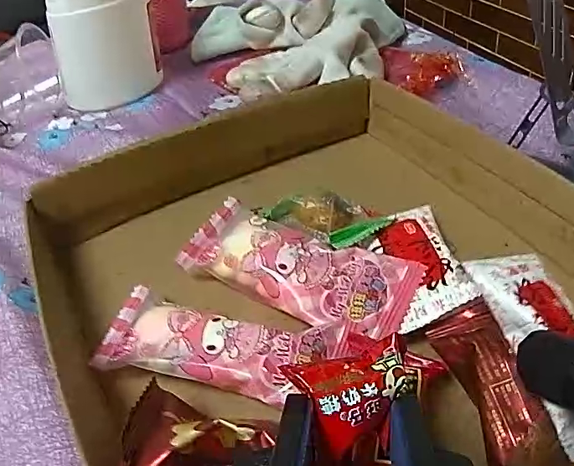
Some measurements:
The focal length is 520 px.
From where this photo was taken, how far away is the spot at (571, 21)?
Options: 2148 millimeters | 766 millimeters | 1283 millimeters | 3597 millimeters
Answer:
766 millimeters
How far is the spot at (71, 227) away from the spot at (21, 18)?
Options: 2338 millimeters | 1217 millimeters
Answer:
1217 millimeters
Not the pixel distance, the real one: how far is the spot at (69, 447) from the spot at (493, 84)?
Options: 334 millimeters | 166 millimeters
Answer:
334 millimeters
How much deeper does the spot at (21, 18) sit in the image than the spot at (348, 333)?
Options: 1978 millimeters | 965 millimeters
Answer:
965 millimeters
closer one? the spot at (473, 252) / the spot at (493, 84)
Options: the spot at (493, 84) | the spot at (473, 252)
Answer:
the spot at (473, 252)
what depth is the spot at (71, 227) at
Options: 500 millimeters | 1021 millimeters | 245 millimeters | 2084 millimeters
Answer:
245 millimeters
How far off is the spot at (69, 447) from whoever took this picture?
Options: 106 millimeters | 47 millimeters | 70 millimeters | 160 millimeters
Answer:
160 millimeters
